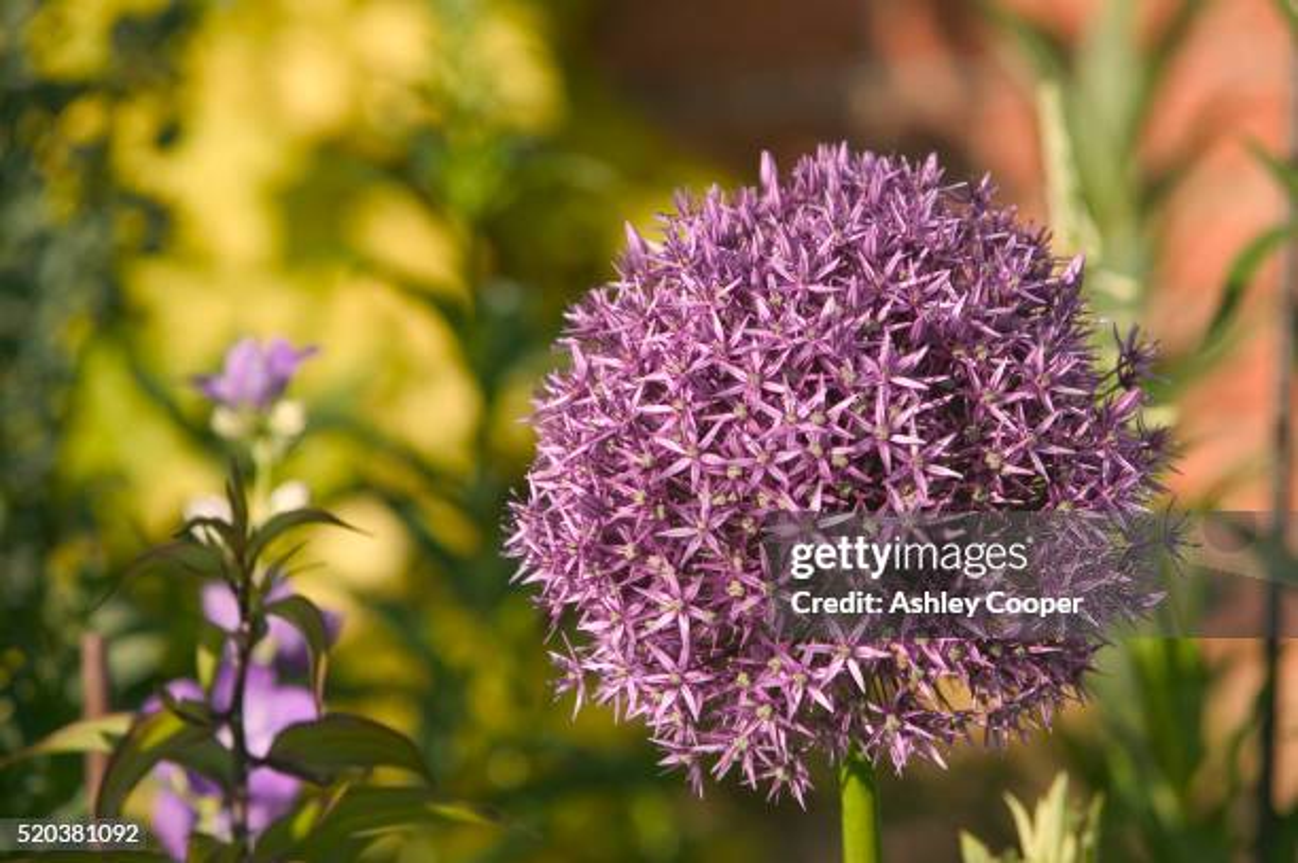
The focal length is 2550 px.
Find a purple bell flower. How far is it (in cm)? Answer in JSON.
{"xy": [255, 374], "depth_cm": 60.4}
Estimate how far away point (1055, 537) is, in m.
0.443
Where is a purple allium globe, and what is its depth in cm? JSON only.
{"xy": [815, 420], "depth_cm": 43.2}
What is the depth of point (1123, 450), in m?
0.450
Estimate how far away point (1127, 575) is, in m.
0.448
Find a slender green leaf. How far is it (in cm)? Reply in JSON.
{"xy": [342, 749], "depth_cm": 50.1}
